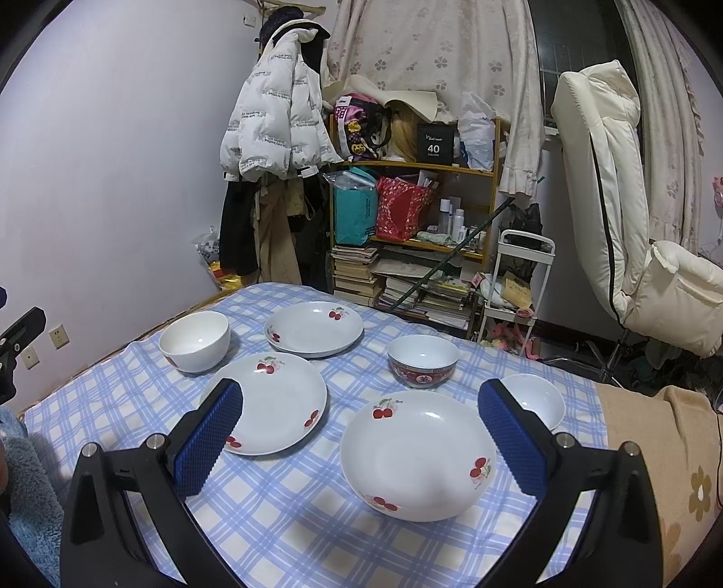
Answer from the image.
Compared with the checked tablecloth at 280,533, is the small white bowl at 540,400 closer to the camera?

No

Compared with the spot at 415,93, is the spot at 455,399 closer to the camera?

Yes

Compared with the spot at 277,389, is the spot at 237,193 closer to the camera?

No

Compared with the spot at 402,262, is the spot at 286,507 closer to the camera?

Yes

